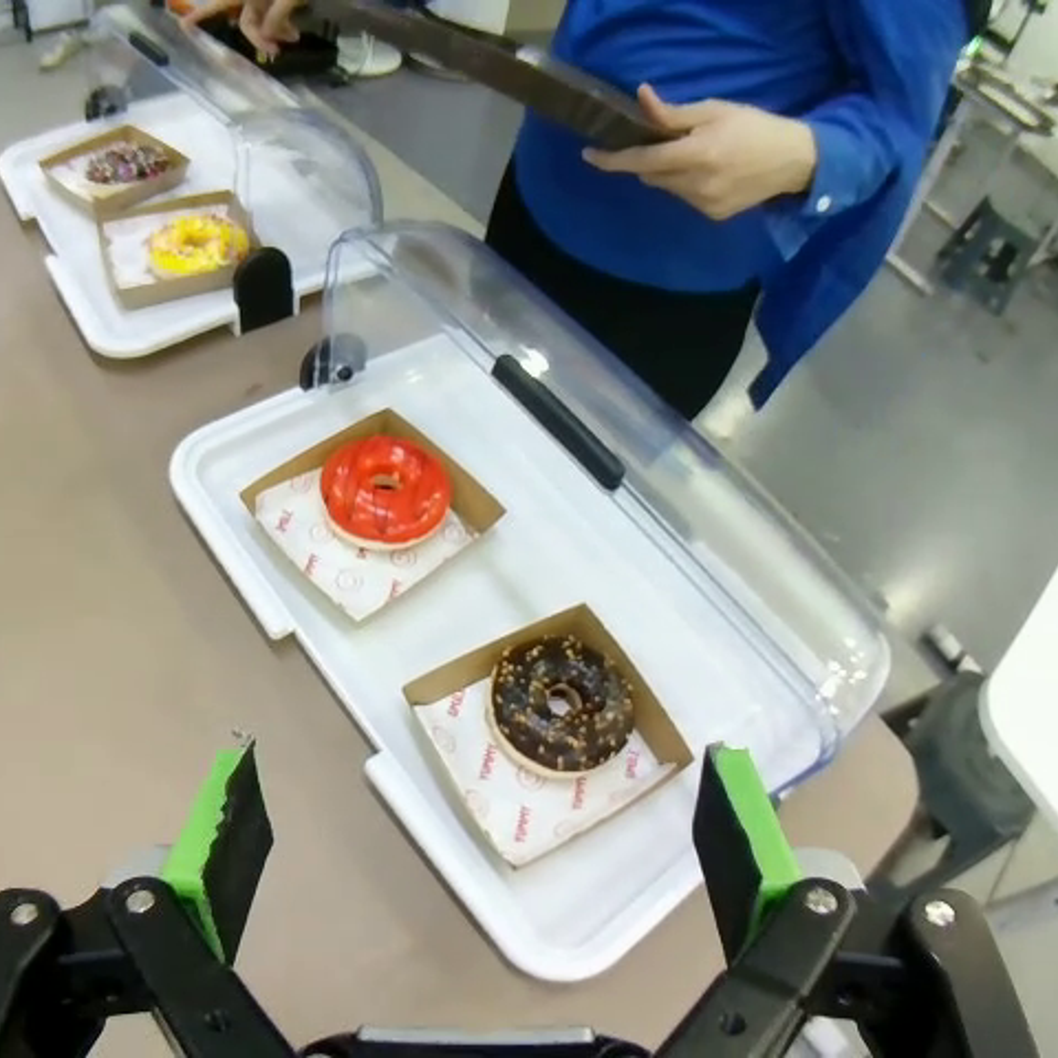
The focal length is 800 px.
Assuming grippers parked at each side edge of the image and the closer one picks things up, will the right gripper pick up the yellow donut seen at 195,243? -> no
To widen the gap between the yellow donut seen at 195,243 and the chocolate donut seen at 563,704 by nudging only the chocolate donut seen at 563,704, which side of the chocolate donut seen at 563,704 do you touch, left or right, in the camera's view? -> left
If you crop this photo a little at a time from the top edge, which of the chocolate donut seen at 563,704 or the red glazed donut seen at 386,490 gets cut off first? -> the red glazed donut
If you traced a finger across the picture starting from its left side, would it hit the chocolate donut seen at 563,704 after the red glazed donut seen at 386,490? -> yes
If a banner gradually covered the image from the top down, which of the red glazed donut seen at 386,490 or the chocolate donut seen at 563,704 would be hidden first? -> the red glazed donut
